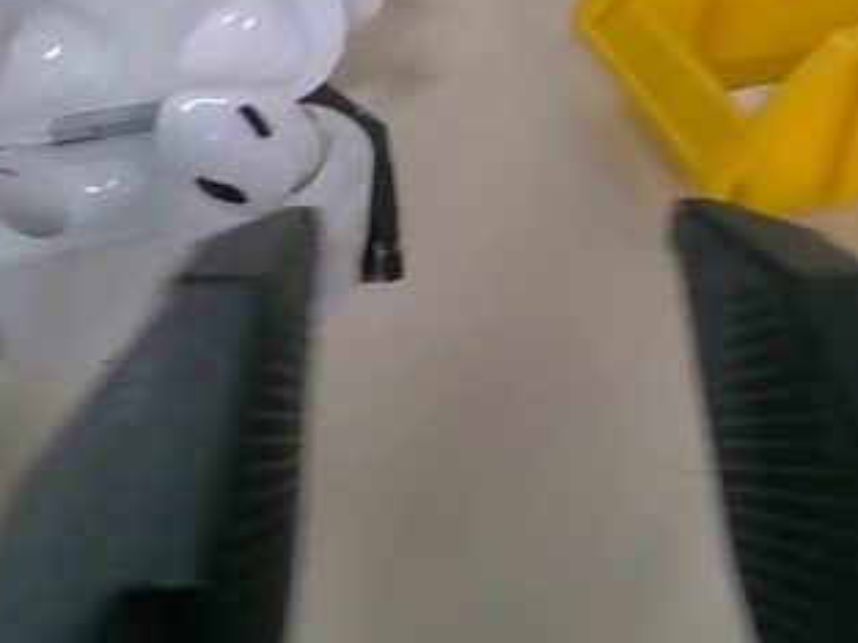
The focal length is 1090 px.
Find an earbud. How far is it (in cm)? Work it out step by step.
Pixel: (243, 155)
Edges: (159, 150), (323, 158)
Size in the image = sqrt((323 - 159)**2 + (158 - 150)**2) = 164 px
Real size ~ 2.2 cm
Depth = focal length * real size / size in the image = 1090 * 2.2 / 164 = 14.6 cm
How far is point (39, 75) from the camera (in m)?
0.16
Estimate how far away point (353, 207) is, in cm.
15.7
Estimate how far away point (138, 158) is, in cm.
15.3
